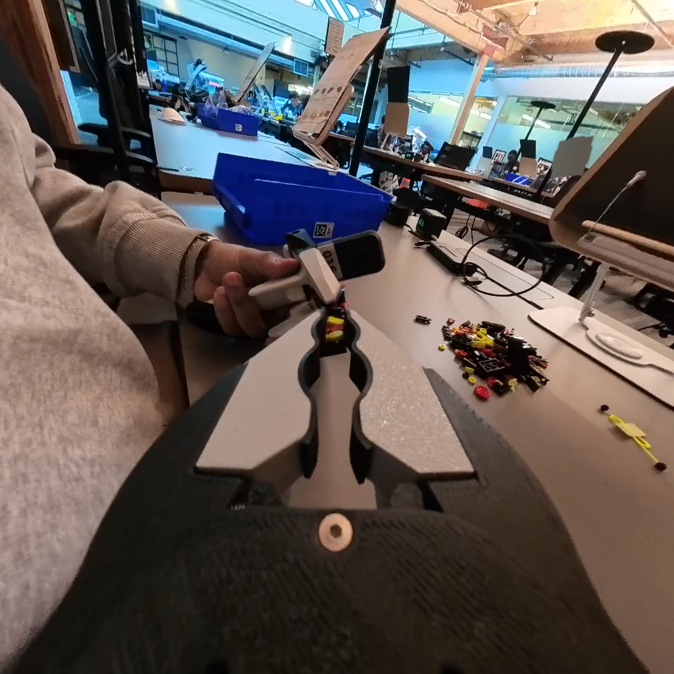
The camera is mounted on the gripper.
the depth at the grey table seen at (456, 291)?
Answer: approx. 50.7 centimetres
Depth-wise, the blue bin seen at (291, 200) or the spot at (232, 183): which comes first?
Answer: the blue bin seen at (291, 200)
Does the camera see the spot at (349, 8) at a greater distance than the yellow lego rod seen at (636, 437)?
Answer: yes
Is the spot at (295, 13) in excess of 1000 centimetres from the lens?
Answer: no
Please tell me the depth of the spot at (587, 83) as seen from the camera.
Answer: approx. 491.5 centimetres
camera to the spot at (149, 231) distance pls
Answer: approx. 27.6 centimetres
